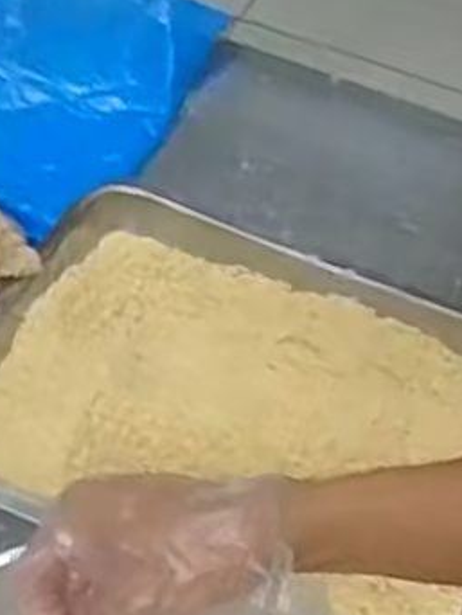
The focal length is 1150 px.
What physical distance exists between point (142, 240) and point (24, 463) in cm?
21.2

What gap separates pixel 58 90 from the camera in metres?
0.982

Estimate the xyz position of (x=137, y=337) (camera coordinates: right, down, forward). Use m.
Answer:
(-0.066, 0.021, 0.816)

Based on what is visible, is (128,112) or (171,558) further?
(128,112)

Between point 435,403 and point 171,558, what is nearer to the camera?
point 171,558

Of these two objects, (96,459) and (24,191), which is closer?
(96,459)

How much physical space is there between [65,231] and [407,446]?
31.0 cm

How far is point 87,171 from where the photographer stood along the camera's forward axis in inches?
36.67

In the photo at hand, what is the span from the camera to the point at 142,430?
74.4 centimetres

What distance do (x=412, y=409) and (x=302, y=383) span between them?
0.076 meters

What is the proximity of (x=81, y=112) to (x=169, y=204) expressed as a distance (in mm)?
150

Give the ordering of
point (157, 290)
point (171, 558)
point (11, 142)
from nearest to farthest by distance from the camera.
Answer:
point (171, 558) < point (157, 290) < point (11, 142)

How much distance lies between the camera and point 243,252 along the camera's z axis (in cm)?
85.8

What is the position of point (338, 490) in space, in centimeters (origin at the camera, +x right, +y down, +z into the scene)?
(4.6, 7.7, 48.2)

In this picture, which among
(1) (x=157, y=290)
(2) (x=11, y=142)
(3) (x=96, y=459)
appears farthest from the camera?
(2) (x=11, y=142)

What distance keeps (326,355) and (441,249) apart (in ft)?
0.555

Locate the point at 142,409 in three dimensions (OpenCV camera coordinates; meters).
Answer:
(-0.058, 0.067, 0.757)

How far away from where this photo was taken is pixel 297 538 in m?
0.481

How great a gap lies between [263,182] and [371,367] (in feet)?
0.698

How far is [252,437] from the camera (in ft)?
2.433

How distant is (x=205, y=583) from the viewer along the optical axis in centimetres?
47.1

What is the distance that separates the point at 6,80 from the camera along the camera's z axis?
0.987m

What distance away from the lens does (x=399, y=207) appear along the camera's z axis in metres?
0.938
